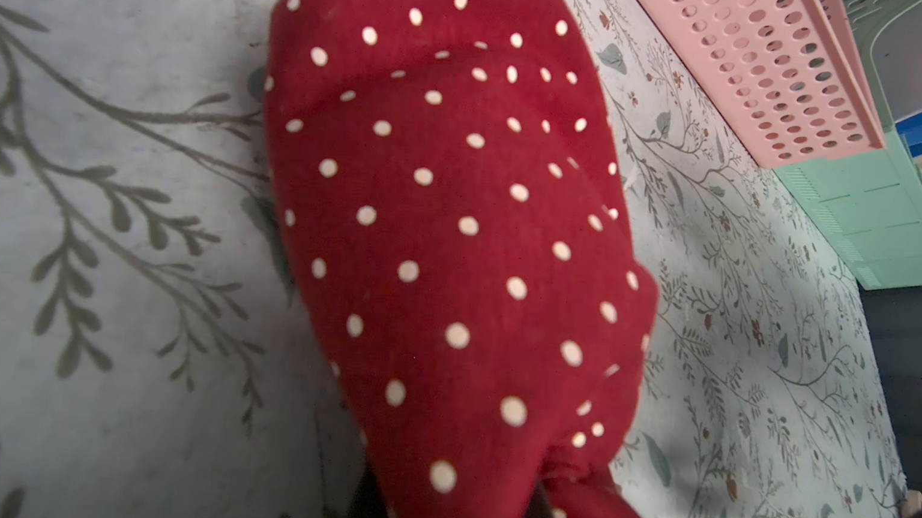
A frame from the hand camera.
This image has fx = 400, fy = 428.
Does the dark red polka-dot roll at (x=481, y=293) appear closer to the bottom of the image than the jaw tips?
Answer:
No.
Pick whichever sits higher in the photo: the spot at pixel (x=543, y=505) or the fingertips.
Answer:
The fingertips.
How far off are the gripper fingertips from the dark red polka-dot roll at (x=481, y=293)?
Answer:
Roughly 4.7 cm.
